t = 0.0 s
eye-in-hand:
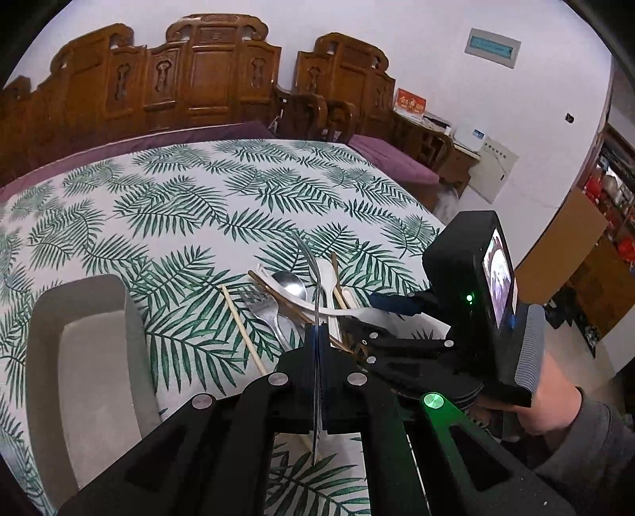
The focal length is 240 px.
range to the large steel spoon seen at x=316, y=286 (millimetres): 270
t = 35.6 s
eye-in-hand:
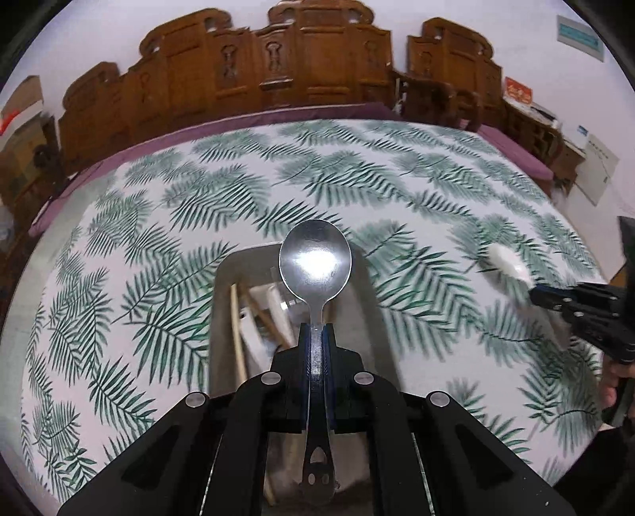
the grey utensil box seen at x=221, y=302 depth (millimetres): 187
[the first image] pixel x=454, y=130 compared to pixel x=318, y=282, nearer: pixel x=318, y=282
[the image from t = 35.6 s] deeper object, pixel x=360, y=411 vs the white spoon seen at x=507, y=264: white spoon seen at x=507, y=264
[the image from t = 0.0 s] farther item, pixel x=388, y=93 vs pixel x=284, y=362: pixel x=388, y=93
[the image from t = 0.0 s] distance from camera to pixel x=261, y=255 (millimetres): 294
